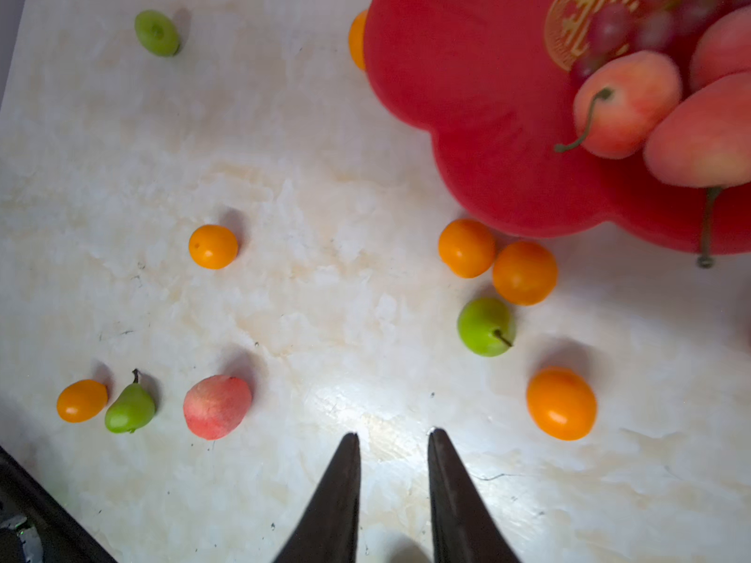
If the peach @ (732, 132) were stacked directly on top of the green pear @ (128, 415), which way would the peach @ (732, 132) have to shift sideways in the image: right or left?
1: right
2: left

2

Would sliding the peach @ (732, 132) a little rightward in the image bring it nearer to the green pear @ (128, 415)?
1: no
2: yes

1

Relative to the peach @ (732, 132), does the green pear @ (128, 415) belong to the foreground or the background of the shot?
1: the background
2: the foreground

1

